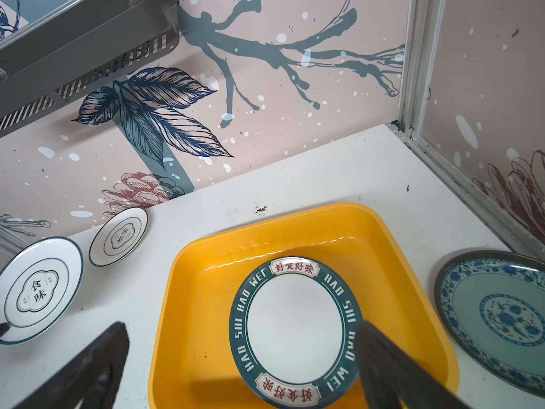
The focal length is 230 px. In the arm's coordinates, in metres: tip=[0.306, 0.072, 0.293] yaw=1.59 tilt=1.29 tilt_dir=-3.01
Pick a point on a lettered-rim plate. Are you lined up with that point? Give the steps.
Lettered-rim plate: at (316, 394)
Spot straight below the gripper: below the picture
Offset right in the picture ≈ -0.001 m
Offset up in the picture ≈ 0.012 m
Picture right, in the arm's axes = (cos(yaw), sin(yaw)) = (cos(1.59), sin(1.59)) = (-0.019, 1.000)
Picture up, in the arm's axes = (-sin(yaw), cos(yaw)) = (-1.000, -0.019)
Move = offset right * picture right + offset up * picture up = -0.001 * (-0.019, 1.000) + 0.012 * (-1.000, -0.019) = (-0.012, -0.001) m
New position = tip + move = (0.306, 0.072) + (-0.012, -0.001) = (0.294, 0.071) m
Length of the move = sqrt((-0.012)^2 + (-0.001)^2) = 0.012 m
Lined up (within 0.02 m)? 0.012 < 0.02, so yes
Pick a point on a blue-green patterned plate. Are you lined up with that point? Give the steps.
Blue-green patterned plate: at (502, 296)
Spot straight below the gripper: below the picture
Offset right in the picture ≈ 0.241 m
Offset up in the picture ≈ 0.099 m
Picture right, in the arm's axes = (cos(yaw), sin(yaw)) = (cos(1.59), sin(1.59)) = (-0.019, 1.000)
Picture up, in the arm's axes = (-sin(yaw), cos(yaw)) = (-1.000, -0.019)
Move = offset right * picture right + offset up * picture up = 0.241 * (-0.019, 1.000) + 0.099 * (-1.000, -0.019) = (-0.104, 0.239) m
New position = tip + move = (0.306, 0.072) + (-0.104, 0.239) = (0.202, 0.311) m
Length of the move = sqrt((-0.104)^2 + 0.239^2) = 0.261 m
Lined up (within 0.02 m)? 0.261 >= 0.02, so no
